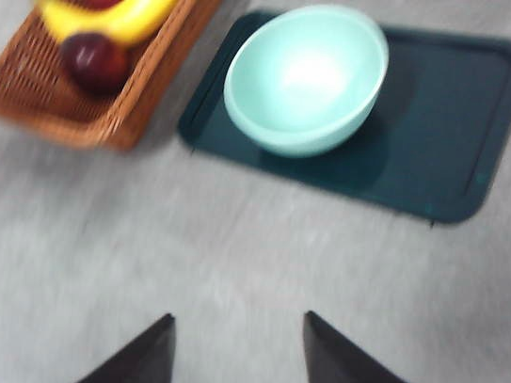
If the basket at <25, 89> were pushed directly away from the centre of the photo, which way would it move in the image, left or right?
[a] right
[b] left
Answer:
[b]
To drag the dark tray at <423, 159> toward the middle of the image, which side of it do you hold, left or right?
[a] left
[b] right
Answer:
[a]
